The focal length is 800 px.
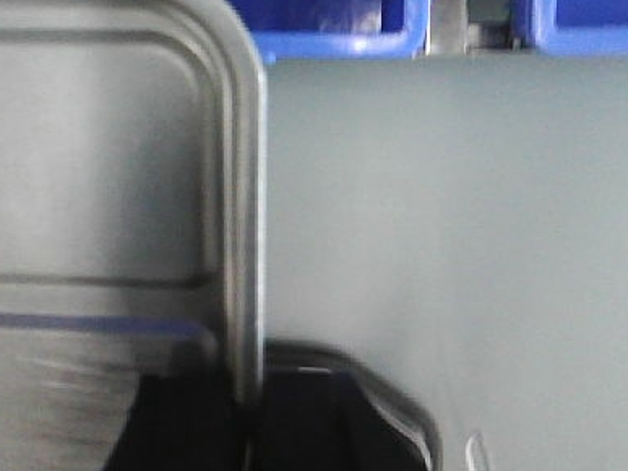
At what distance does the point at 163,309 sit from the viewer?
0.398ft

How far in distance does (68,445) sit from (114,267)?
3.2cm

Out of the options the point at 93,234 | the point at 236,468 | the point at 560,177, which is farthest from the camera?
the point at 560,177

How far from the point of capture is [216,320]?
124 millimetres

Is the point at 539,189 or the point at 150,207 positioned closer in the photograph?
the point at 150,207

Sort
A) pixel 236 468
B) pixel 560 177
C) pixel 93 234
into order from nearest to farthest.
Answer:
pixel 236 468, pixel 93 234, pixel 560 177

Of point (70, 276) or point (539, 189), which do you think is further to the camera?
point (539, 189)

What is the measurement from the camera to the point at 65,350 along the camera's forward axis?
0.404 feet

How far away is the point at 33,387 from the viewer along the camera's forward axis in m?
0.12

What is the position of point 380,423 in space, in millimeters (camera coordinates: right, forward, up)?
(8, 102, -23)

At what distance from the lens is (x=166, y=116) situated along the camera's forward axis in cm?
11.7

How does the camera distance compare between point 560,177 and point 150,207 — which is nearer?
point 150,207

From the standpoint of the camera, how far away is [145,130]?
0.382 feet

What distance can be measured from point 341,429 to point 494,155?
2.755 ft

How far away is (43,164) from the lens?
116 mm

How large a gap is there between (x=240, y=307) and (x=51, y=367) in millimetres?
32

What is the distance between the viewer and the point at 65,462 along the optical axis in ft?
0.42

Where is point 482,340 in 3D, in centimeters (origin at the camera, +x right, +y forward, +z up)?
(18.8, 93.2, -11.7)

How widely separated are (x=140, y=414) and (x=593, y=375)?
2.978 ft

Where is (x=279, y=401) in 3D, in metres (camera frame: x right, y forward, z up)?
(-0.005, 0.107, -0.022)

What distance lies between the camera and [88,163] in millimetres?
116

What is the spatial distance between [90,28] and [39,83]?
1.1 centimetres
